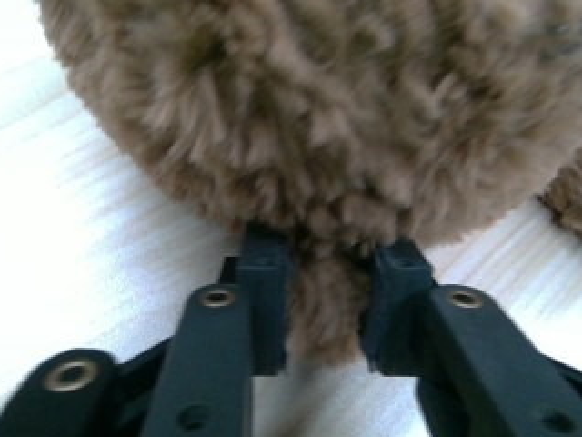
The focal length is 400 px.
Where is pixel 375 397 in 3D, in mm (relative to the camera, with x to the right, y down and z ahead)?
(22, 46, 101)

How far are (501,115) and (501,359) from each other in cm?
4.0

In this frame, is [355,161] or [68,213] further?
[68,213]

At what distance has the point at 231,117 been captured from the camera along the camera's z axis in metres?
0.068

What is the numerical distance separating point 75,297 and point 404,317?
8.3 centimetres

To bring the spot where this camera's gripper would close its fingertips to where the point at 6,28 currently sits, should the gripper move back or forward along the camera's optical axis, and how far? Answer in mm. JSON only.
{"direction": "forward", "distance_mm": 39}

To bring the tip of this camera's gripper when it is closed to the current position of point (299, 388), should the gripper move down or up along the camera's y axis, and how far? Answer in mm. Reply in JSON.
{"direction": "down", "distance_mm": 36}

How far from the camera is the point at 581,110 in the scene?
6.8 centimetres

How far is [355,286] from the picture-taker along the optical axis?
0.087m

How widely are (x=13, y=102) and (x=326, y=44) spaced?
0.126 m

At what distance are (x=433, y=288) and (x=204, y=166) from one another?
0.048 m

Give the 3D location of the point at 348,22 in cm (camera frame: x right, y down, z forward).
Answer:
(0.9, -2.9, 5.9)

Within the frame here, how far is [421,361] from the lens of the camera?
0.233 feet

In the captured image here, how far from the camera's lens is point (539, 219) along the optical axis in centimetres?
14.0

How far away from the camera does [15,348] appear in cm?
9.5

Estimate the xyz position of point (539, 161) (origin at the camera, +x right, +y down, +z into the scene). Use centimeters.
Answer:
(4.6, -1.1, 7.4)

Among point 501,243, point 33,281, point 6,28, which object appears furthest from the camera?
point 6,28

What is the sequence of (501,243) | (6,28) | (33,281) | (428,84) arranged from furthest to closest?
(6,28) > (501,243) > (33,281) > (428,84)

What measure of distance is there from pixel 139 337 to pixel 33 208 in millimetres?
52

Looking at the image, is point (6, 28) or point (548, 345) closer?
point (548, 345)

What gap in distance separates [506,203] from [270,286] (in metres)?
0.051

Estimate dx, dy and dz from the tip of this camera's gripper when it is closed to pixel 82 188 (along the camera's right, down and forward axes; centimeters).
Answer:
(-7.2, -1.7, 0.7)

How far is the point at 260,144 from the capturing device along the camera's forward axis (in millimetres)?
70

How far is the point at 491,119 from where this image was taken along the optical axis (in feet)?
0.221

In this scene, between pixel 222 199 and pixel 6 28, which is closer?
pixel 222 199

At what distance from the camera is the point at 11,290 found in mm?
101

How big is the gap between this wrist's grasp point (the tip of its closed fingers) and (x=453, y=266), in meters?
0.045
